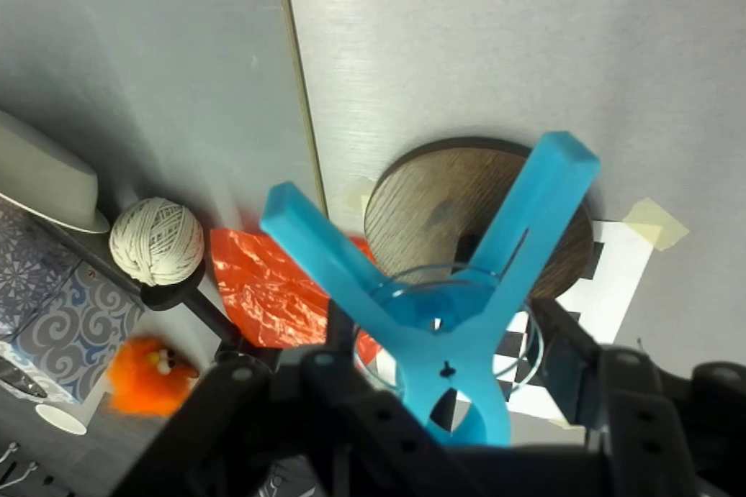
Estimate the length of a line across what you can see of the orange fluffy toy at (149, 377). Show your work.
True size ≈ 9.7 cm
Opposite edges: (130, 413), (167, 347)
Size in pixels = √((167 - 130)² + (413 - 347)²) = 76 px
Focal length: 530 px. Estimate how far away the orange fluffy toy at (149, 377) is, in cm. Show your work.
Distance = focal length · true size / size in pixels = 530 · 9.7 / 76 = 67.6 cm
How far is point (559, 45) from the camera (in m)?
0.30
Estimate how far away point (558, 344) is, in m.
0.14
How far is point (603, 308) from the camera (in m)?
0.42
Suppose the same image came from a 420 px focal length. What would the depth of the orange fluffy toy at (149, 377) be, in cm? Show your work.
Distance = focal length · true size / size in pixels = 420 · 9.7 / 76 = 53.6 cm
